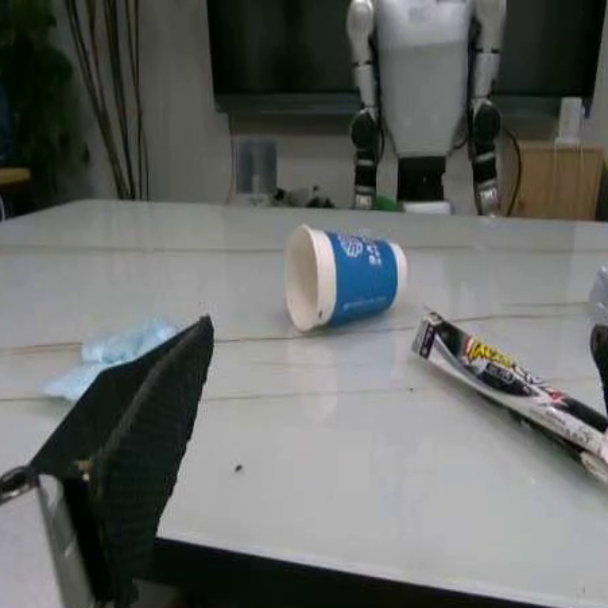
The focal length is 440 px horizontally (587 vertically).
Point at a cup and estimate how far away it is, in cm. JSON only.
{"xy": [345, 277], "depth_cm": 43.9}
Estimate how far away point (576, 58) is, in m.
2.05
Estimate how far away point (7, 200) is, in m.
1.67
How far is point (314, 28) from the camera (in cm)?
223.3
